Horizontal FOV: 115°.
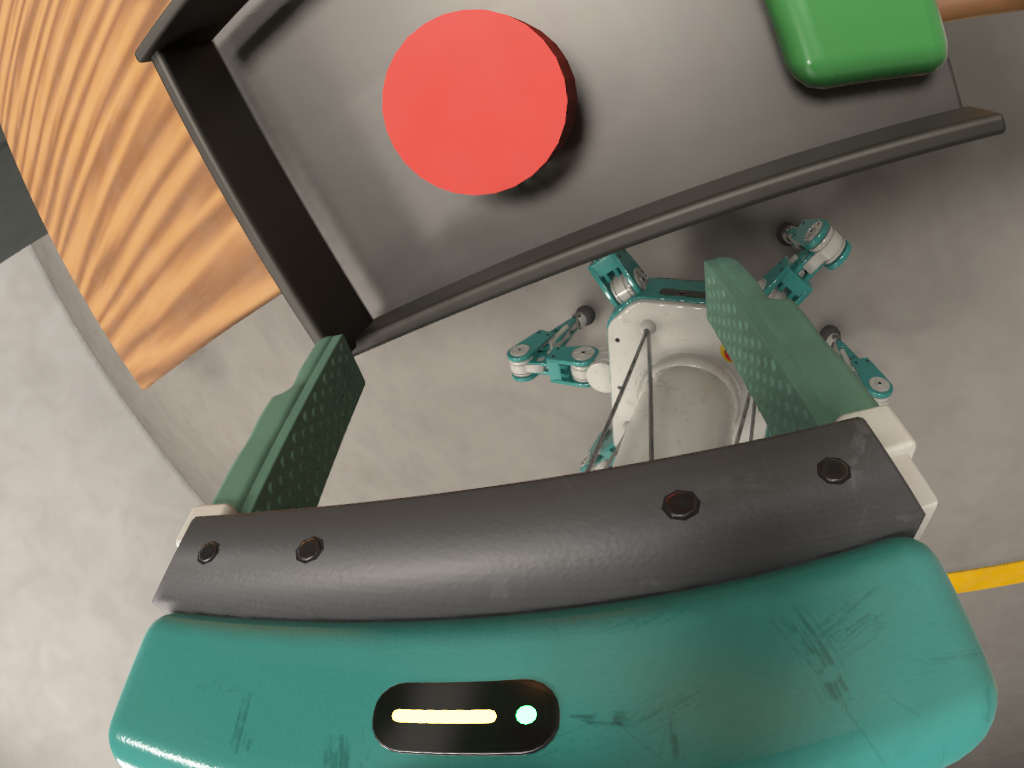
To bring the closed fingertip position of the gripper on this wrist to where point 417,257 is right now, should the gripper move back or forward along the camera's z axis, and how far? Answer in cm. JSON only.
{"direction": "forward", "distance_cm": 1.9}

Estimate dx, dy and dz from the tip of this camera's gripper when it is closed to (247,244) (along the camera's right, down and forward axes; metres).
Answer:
(-0.214, -0.093, 0.208)

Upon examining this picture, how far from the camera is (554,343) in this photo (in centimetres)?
105.5

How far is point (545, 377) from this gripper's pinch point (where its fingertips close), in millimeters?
1195

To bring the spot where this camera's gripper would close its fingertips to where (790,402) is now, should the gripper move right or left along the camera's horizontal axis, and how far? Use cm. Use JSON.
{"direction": "right", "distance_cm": 5.2}

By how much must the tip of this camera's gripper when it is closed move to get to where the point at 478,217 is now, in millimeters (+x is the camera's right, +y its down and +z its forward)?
(-14, -35, 5)

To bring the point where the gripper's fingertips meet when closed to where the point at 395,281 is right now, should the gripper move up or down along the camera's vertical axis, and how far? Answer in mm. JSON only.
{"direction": "up", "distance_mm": 19}

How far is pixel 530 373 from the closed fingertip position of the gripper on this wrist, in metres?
0.875

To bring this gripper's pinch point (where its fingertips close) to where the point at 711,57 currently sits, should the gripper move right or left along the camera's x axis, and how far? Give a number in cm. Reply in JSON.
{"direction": "right", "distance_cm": 5.1}

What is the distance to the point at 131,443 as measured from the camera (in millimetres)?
3361

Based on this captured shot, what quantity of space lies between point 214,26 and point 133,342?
65.2cm

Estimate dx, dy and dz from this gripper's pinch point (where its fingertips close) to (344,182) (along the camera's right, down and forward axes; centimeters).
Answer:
(-6.1, -5.2, 0.9)

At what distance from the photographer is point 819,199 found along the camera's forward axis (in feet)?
2.600

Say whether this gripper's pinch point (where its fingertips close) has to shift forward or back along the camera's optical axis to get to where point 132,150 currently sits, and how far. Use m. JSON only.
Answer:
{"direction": "forward", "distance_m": 0.202}

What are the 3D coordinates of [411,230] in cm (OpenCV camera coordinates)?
(-3.4, -5.2, 16.5)

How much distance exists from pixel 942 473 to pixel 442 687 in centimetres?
145.1

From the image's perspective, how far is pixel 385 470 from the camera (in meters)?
1.987

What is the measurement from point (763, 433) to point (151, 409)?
149.46 inches

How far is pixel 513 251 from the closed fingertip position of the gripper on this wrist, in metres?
0.026

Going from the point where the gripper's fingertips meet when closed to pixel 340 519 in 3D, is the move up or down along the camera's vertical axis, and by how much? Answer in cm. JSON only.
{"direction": "down", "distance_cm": 3.8}
